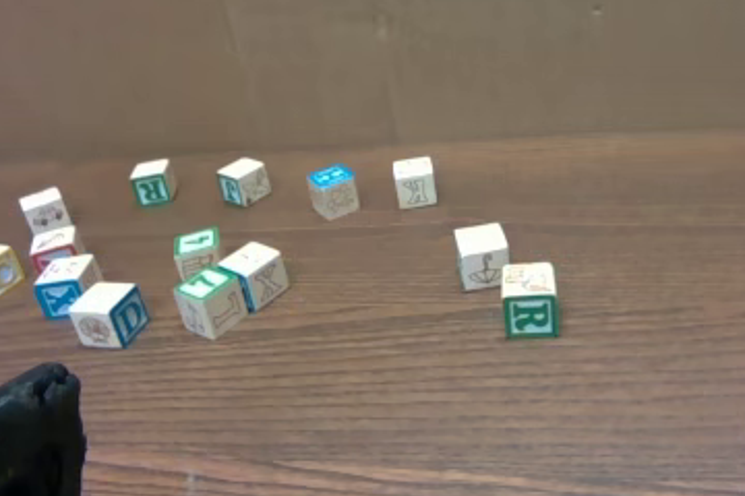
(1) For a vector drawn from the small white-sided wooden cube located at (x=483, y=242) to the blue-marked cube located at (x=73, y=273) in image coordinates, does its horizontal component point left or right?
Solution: left
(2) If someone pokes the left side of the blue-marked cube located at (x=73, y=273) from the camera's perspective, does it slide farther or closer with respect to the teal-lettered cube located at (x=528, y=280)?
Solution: closer
